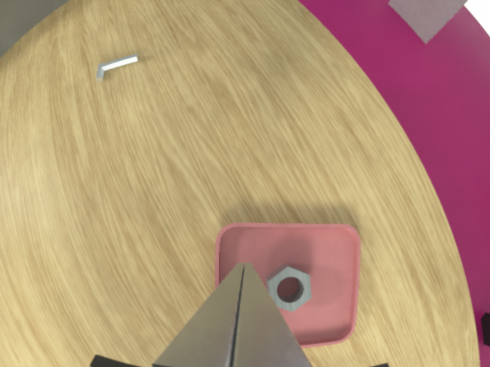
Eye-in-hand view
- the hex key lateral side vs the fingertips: left
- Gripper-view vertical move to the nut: down
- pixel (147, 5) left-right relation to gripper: left
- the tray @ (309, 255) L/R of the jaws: right
